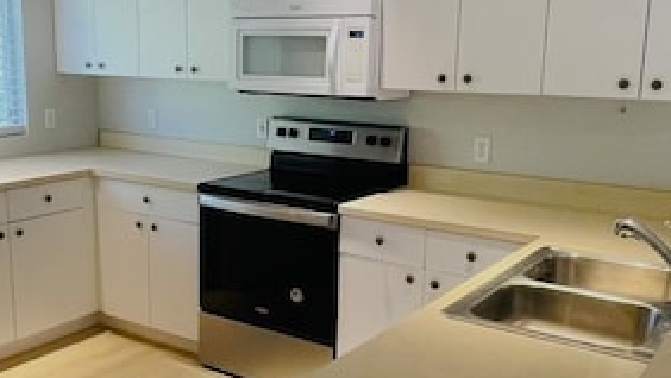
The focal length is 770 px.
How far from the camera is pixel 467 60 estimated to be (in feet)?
9.67

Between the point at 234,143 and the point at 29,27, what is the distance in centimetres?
129

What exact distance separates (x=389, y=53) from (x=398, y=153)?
1.63ft

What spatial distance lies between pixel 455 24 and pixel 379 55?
1.10 ft

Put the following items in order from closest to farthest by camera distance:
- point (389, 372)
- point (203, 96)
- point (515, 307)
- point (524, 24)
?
point (389, 372) → point (515, 307) → point (524, 24) → point (203, 96)

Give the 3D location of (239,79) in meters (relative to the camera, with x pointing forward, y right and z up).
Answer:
(3.49, -0.44, 0.50)

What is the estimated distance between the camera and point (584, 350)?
1664mm

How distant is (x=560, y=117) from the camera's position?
3.12m

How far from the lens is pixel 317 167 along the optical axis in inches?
143

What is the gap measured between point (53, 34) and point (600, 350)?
3512mm

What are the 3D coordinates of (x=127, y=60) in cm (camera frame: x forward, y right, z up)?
(393, -108, 67)

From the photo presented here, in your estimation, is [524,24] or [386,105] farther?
[386,105]

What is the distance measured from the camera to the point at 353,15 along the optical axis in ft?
10.1

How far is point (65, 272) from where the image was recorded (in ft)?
12.3

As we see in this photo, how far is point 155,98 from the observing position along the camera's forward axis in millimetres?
4272

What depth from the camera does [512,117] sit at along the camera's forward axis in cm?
322

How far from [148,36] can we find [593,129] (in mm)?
2147

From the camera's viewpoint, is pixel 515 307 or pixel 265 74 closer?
pixel 515 307

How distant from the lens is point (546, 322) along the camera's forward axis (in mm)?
2192

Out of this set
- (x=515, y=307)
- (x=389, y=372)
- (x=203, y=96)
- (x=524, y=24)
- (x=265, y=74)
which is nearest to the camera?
(x=389, y=372)

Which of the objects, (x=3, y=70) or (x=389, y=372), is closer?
(x=389, y=372)

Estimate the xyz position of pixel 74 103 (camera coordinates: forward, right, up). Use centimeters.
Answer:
(438, -151, 50)

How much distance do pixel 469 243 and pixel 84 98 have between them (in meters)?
2.64
